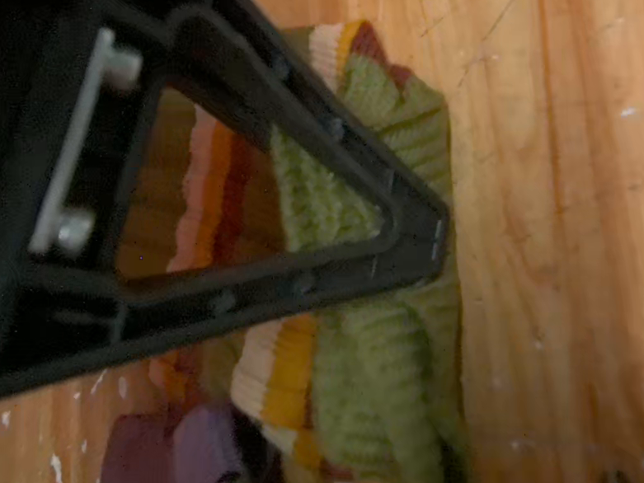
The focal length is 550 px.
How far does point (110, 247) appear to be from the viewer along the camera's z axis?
80 millimetres

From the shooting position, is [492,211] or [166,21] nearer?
[166,21]

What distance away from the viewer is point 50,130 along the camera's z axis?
7.1 cm

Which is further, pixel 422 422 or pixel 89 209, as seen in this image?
pixel 422 422

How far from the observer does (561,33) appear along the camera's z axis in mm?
106

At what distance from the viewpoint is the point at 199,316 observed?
87 mm

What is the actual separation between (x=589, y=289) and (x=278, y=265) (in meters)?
0.059

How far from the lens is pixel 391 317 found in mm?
112

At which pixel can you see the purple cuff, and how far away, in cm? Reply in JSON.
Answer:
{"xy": [169, 477], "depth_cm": 15.9}

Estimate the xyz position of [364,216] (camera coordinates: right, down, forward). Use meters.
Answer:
(0.009, -0.005, 0.112)

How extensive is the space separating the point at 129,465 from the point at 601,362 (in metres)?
0.133

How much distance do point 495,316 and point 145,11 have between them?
0.084 meters

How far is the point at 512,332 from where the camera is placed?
11.3 cm

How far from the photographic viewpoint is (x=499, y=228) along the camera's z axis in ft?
0.378

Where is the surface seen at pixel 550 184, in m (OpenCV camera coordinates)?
(0.047, -0.011, 0.108)

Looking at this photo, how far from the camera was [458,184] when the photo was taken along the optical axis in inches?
4.80

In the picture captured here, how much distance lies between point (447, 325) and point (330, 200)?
0.117 feet
